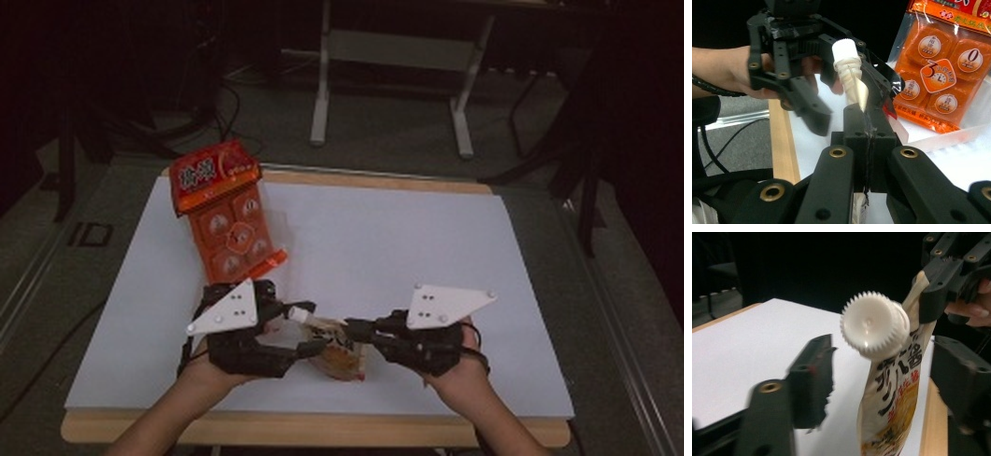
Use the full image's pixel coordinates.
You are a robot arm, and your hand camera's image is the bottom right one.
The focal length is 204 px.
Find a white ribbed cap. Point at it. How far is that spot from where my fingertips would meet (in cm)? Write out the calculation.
Where the fingertips would meet: at (881, 357), depth ≈ 11.4 cm
White ribbed cap: at (874, 324), depth ≈ 10.1 cm
Forward = object depth − fingertip depth = 10.1 − 11.4 = -1.3 cm
Right of the fingertips ≈ -0.4 cm
Down from the fingertips ≈ -1.8 cm
Straight-line distance = √(forward² + right² + down²) = √((-1.3)² + (-0.4)² + (-1.8)²) = 2.3 cm
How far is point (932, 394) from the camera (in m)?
0.38
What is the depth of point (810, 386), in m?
0.07
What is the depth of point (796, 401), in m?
0.08
